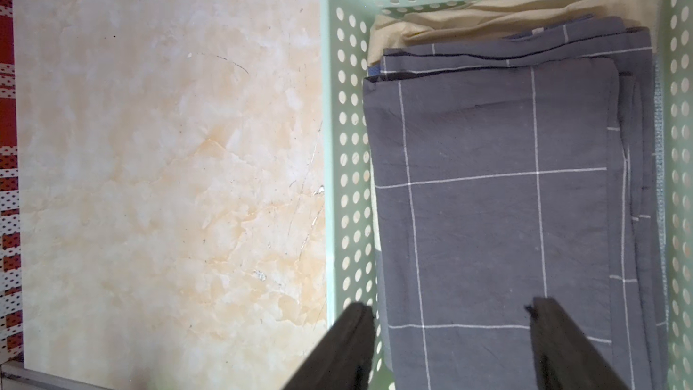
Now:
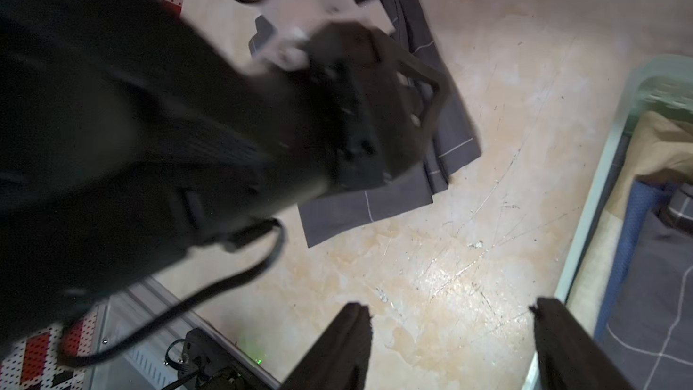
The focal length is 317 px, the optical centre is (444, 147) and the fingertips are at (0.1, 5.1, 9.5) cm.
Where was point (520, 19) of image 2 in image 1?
out of view
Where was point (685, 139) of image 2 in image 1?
[392, 22]
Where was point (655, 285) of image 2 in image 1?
[381, 129]
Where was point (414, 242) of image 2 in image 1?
[272, 213]
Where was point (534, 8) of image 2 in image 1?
out of view
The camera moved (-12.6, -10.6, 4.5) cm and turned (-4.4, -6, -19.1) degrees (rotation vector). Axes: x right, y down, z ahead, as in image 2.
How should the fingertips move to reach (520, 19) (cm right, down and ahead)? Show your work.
In image 1: out of view, so can't triangulate
Depth by eye ≈ 28.0 cm
Right of the camera ≈ 6.8 cm
Down from the camera ≈ -10.6 cm
From the fingertips = (right, down, depth) − fingertips = (6.8, -10.6, 28.0) − (0.1, 5.1, 9.5) = (6.7, -15.7, 18.5) cm
Between the fingers? no
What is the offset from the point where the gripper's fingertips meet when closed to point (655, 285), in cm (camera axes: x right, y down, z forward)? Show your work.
In image 1: (381, 129)
Lens distortion: small
Without the rotation = (381, 129) rotated by (4.4, 6, 19.1) degrees = (427, 91)
Parallax in x = 427 − 655 = -228 px
Pixels from centre = 427 − 444 = -17 px
Depth = (focal length × move right − pixels from centre × move ahead) ÷ parallax = (317 × (-12.6) − (-17) × 4.5) ÷ (-228) = (-3994.2 − (-76.5)) ÷ (-228) = -3917.7 ÷ (-228) = 17.2 cm
Right of the camera ≈ 11.5 cm
Down from the camera ≈ 6.9 cm
From the fingertips = (right, down, depth) − fingertips = (11.5, 6.9, 17.2) − (0.1, 5.1, 9.5) = (11.4, 1.8, 7.7) cm
Between the fingers? no
